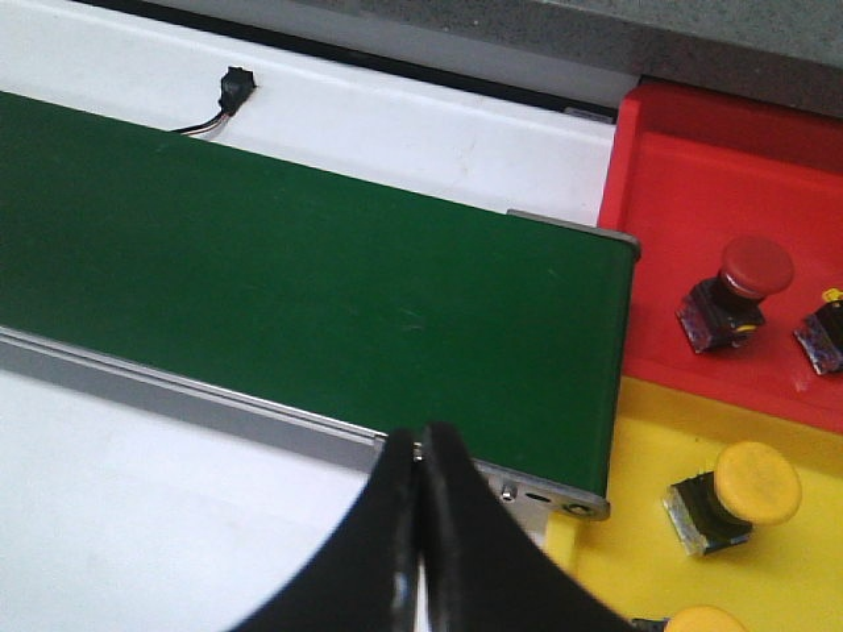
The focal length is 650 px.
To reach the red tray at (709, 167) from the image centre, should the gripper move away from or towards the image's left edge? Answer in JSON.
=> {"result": "away from"}
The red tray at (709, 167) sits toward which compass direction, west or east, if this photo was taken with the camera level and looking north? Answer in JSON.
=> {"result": "east"}
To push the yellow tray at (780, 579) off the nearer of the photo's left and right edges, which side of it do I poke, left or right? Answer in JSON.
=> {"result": "left"}
